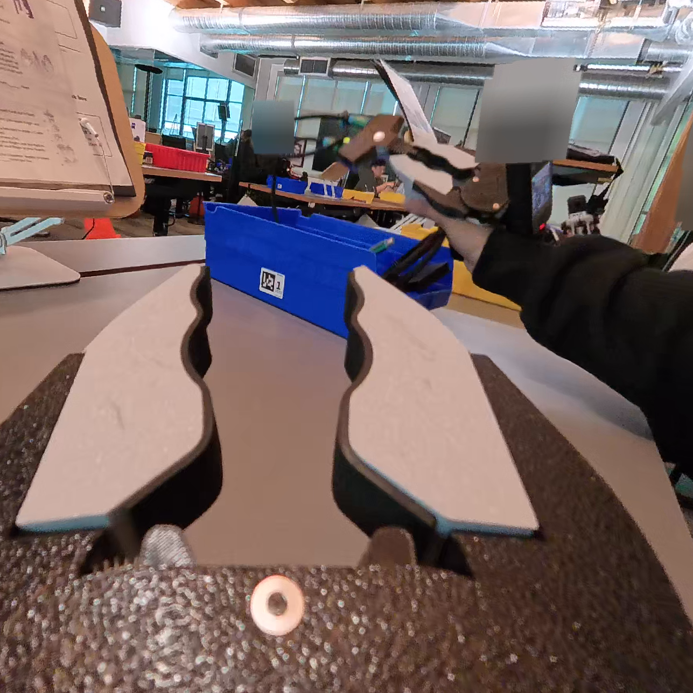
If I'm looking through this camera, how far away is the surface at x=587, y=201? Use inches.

108.1 in.

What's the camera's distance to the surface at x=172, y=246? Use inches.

28.4 in.

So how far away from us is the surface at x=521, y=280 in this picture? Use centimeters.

47.0 cm.

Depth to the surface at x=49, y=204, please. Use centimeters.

36.1 cm.

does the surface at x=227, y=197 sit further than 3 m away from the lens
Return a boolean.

True

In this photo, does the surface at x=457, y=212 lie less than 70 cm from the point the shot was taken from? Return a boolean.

True

